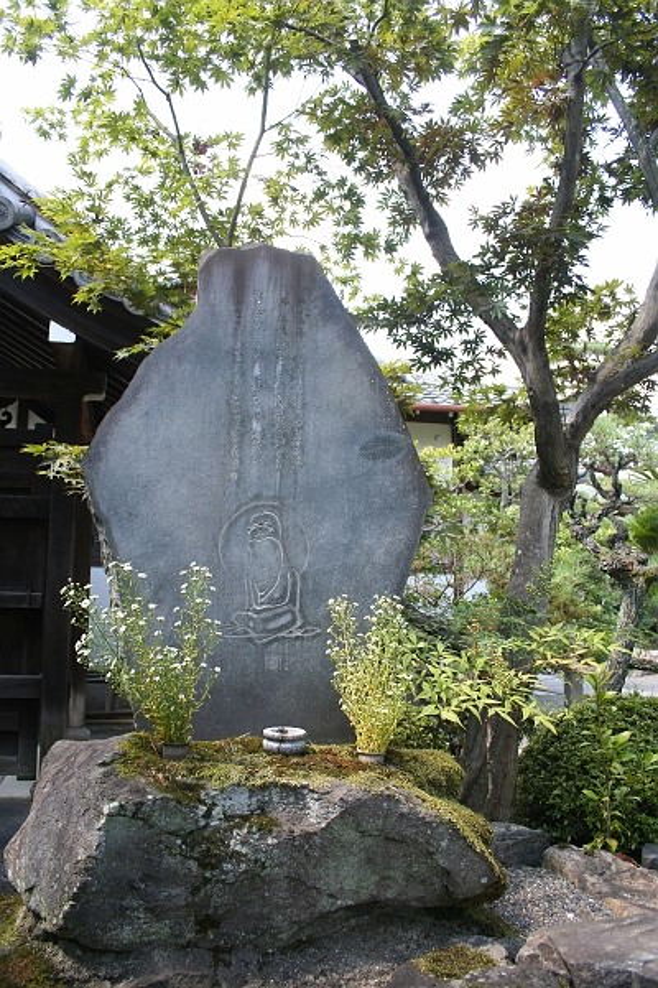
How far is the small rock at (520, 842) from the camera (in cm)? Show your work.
Edge pixels: (492, 843), (550, 843)
True size ≈ 34.1 cm
Apparent size = 550 - 492 = 58 px
Focal length ≈ 850 px
Distance from the camera = focal length * true size / apparent size = 850 * 34.1 / 58 = 499.7 cm
